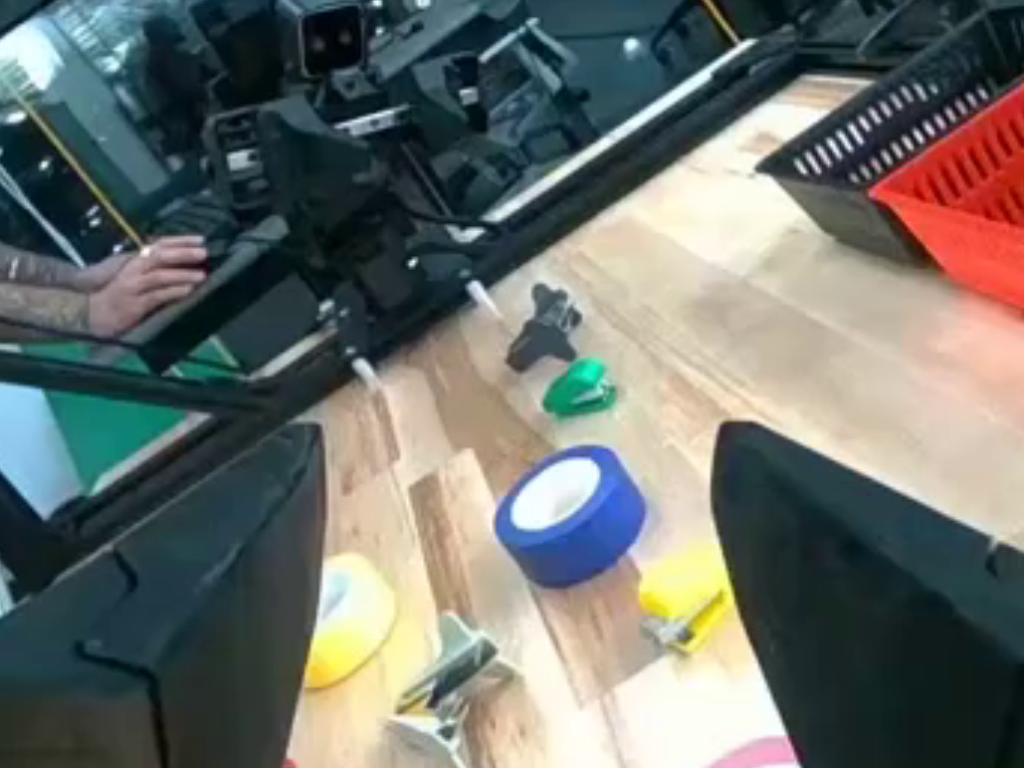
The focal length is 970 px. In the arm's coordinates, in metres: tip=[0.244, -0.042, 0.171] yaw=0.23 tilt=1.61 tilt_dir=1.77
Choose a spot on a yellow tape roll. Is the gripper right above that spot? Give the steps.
Yellow tape roll: pixel (353, 593)
Where the gripper would land: below the image
Gap right in the image ≈ -0.164 m
Gap up in the image ≈ 0.293 m
Image right, in the arm's axes = (cos(yaw), sin(yaw)) = (cos(0.23), sin(0.23)) = (0.974, 0.228)
Image up, in the arm's axes = (-sin(yaw), cos(yaw)) = (-0.228, 0.974)
Move = gap right × image right + gap up × image up = -0.164 × (0.974, 0.228) + 0.293 × (-0.228, 0.974) = (-0.227, 0.248) m
New position = tip + move = (0.244, -0.042) + (-0.227, 0.248) = (0.017, 0.206) m
Length of the move = √((-0.227)² + 0.248²) = 0.336 m
Lined up (within 0.02 m)? 0.336 ≥ 0.02, so no
